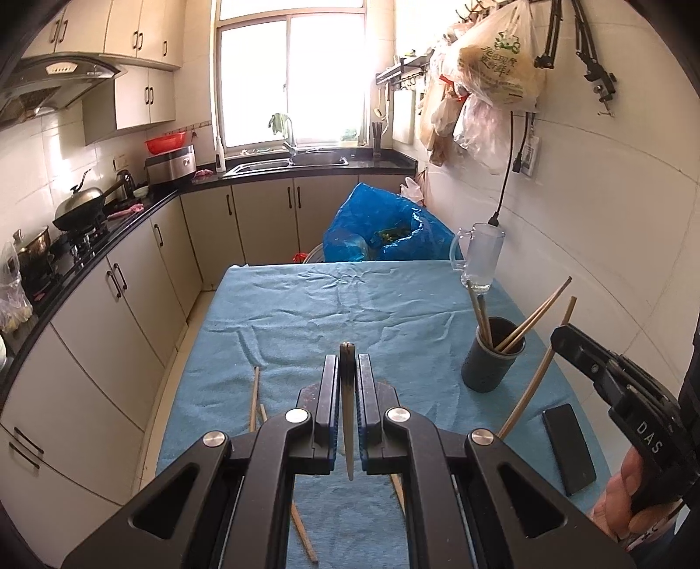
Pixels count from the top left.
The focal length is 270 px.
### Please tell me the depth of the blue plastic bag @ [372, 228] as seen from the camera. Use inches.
Maybe 36.7in.

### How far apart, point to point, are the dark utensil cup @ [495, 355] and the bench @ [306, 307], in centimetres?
roughly 36.8cm

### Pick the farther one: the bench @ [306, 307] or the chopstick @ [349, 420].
The farther one is the bench.

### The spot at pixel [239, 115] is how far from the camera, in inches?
Maybe 64.0in.

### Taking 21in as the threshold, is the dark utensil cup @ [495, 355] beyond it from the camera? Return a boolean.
False

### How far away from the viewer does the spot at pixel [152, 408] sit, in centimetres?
Looks like 96.2cm.

